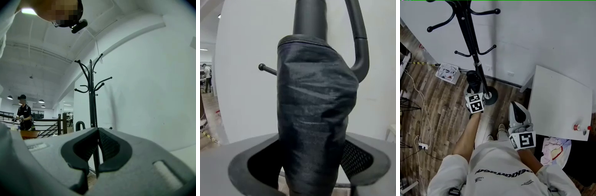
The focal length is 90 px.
depth from camera for point (229,129)
Answer in metres. Format: JSON
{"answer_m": 0.959}
Estimate the distance between the camera and point (376,52). Answer in metres. Format: JSON
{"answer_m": 0.361}
Point (390,117): how much farther than point (382,32)? Answer in metres. Format: JSON
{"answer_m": 0.100}
Depth reading at point (241,52)? Answer in metres. Format: JSON
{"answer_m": 0.649}
Point (378,133) is how far from the camera? Answer in metres. Format: JSON
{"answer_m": 0.459}
Distance of point (353,120) from the lens? Answer in metres. Format: JSON
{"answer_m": 0.496}
How far do you reckon point (229,129) is from point (390,117)? Answer in metres. Format: JSON
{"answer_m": 1.463}
